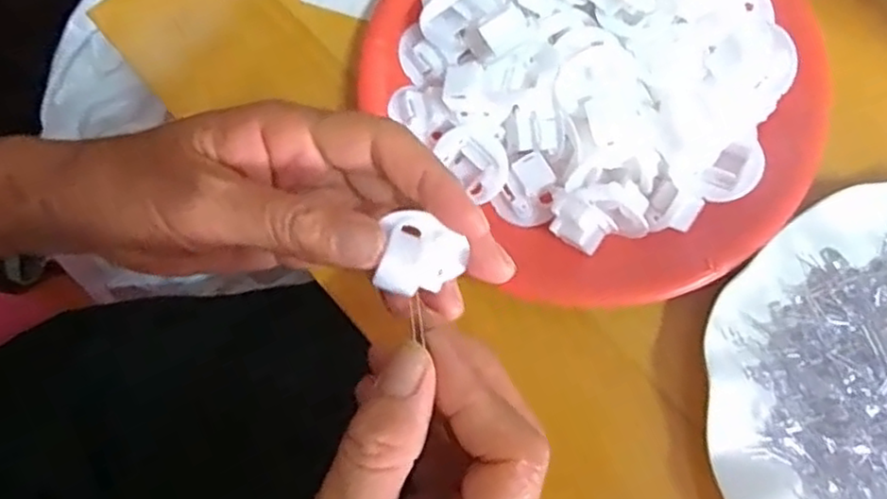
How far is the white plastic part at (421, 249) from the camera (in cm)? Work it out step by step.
Endpoints: (381, 255), (470, 255)
True span ≈ 3.0 cm
Span in the image = 470 - 381 = 89 px
Focal length ≈ 670 px
Depth = focal length × true span / span in the image = 670 × 3.0 / 89 = 22.6 cm
